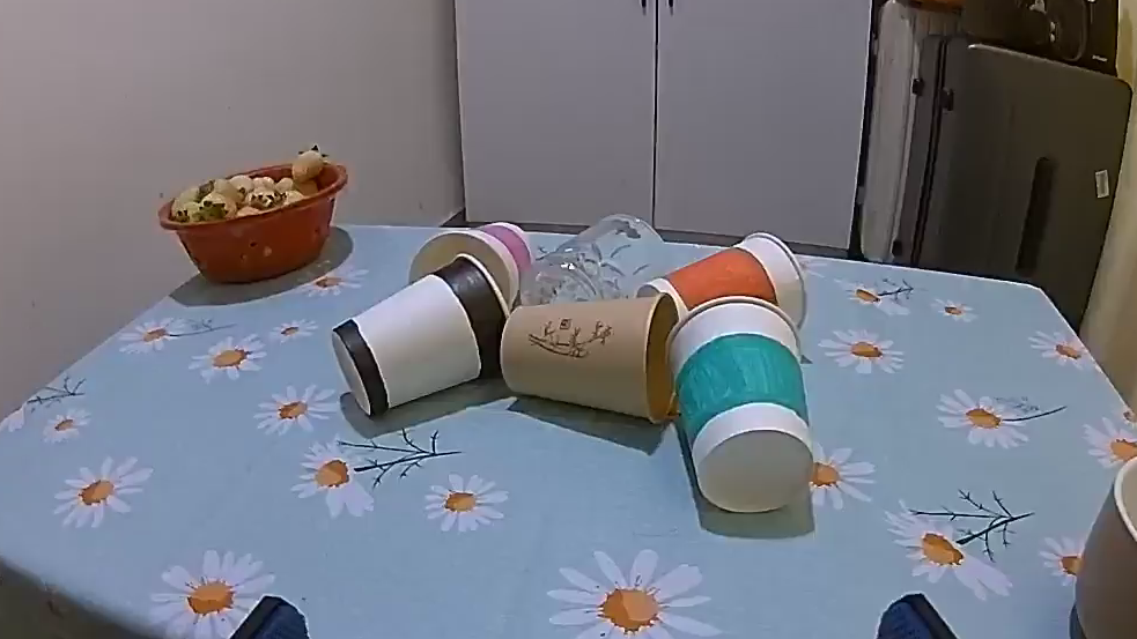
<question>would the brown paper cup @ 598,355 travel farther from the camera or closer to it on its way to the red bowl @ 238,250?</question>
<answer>farther</answer>
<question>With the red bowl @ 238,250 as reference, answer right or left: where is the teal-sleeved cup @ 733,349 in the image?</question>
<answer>right</answer>
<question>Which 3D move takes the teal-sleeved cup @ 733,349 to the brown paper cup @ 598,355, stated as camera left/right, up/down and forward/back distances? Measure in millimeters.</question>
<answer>64 millimetres to the left, 1 millimetre down and 30 millimetres forward</answer>
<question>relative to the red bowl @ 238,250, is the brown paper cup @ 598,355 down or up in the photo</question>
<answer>down</answer>
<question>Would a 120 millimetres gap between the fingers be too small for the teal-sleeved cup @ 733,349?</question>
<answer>nope</answer>
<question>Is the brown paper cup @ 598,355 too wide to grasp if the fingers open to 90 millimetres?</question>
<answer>nope</answer>
